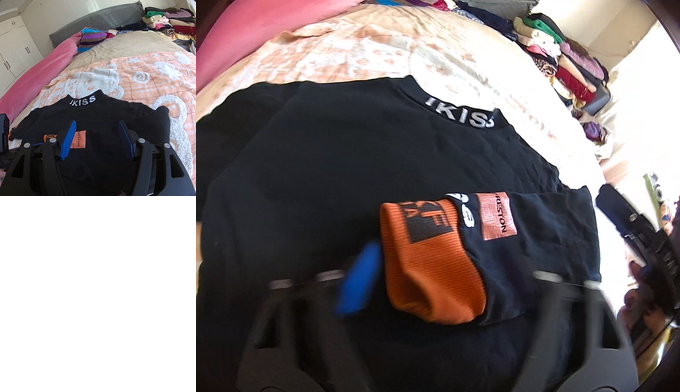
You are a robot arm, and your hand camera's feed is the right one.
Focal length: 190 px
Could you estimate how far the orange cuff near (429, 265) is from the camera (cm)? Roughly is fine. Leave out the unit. 10
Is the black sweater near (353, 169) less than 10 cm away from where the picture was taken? no
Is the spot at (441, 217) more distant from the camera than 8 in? no
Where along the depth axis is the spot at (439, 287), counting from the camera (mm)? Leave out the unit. 90
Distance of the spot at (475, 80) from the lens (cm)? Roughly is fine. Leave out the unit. 30
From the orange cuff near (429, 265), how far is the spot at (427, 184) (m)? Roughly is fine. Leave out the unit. 0.07
